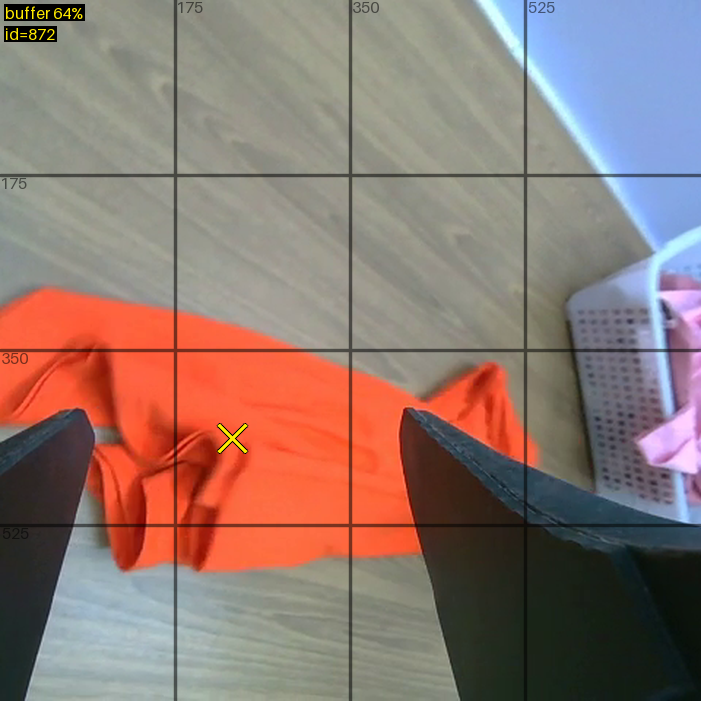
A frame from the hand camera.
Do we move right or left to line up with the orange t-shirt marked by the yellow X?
left
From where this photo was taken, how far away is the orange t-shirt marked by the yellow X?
13.1 inches
